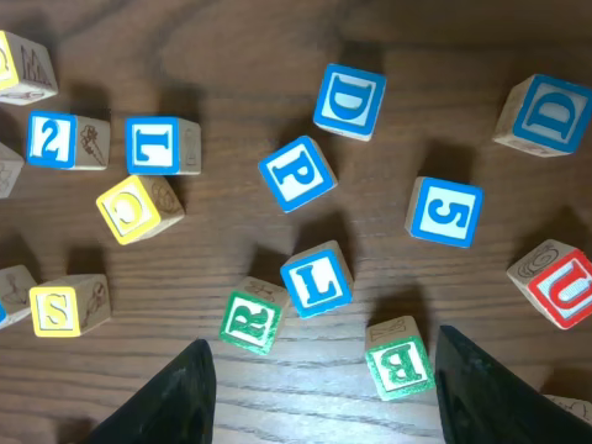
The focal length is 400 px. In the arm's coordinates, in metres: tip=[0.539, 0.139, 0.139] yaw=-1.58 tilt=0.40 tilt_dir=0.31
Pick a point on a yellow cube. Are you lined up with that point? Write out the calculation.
Yellow cube: at (139, 207)
Where the gripper would land: (342, 276)
Offset right in the picture ~ -0.109 m
Offset up in the picture ~ 0.035 m
Picture right, in the arm's axes = (cos(yaw), sin(yaw)) = (cos(-1.58), sin(-1.58)) = (-0.009, -1.000)
Picture up, in the arm's axes = (-sin(yaw), cos(yaw)) = (1.000, -0.009)
Move = offset right * picture right + offset up * picture up = -0.109 * (-0.009, -1.000) + 0.035 * (1.000, -0.009) = (0.036, 0.109) m
Goal = tip + move = (0.539, 0.139) + (0.036, 0.109) = (0.575, 0.248) m
Distance to move = sqrt(0.036**2 + 0.109**2) = 0.115 m
Lined up (within 0.02 m)? 0.115 >= 0.02, so no
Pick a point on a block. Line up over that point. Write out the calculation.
Block: at (9, 67)
Where the gripper would land: (342, 276)
Offset right in the picture ~ -0.183 m
Offset up in the picture ~ 0.112 m
Picture right, in the arm's axes = (cos(yaw), sin(yaw)) = (cos(-1.58), sin(-1.58)) = (-0.009, -1.000)
Picture up, in the arm's axes = (-sin(yaw), cos(yaw)) = (1.000, -0.009)
Move = offset right * picture right + offset up * picture up = -0.183 * (-0.009, -1.000) + 0.112 * (1.000, -0.009) = (0.114, 0.182) m
Goal = tip + move = (0.539, 0.139) + (0.114, 0.182) = (0.653, 0.321) m
Distance to move = sqrt(0.114**2 + 0.182**2) = 0.215 m
Already lined up (within 0.02 m)? 0.215 >= 0.02, so no
